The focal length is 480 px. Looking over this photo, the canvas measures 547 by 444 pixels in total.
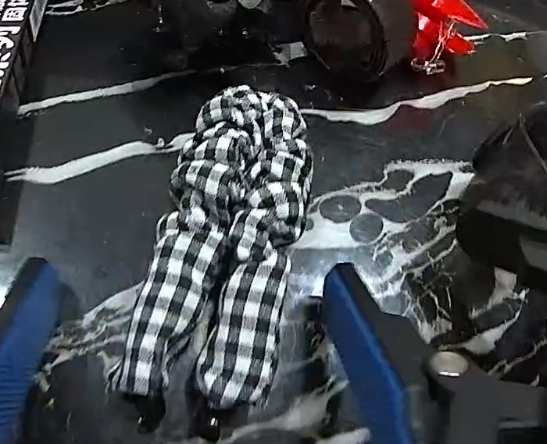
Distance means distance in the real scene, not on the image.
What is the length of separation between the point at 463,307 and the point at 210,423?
0.277 ft

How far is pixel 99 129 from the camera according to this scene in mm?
147

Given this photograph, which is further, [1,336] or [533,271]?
[533,271]

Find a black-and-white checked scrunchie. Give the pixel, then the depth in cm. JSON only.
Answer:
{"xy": [235, 192], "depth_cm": 11.8}

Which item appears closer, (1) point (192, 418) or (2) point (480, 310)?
(1) point (192, 418)

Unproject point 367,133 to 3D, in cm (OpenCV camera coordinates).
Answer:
(3.5, -3.1, 17.0)

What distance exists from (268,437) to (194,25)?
0.118 meters

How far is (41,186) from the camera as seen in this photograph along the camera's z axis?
0.134 m

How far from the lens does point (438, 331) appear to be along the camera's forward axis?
139mm

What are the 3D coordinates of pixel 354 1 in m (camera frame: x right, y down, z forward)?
(0.030, -0.073, 0.149)

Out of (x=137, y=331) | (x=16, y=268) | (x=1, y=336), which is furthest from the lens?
(x=16, y=268)

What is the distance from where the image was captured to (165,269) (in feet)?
0.345

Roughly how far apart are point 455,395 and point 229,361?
0.049 meters

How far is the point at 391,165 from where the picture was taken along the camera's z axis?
0.541 feet

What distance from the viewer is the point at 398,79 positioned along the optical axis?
188mm

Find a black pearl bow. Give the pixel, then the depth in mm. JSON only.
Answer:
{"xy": [212, 4], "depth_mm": 137}

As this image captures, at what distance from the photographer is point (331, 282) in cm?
12.0

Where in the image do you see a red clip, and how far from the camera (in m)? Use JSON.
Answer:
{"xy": [442, 19], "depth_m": 0.174}

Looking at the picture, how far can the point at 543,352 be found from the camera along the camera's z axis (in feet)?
0.466

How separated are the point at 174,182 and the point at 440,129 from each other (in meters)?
0.110

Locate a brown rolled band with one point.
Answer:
(356, 27)
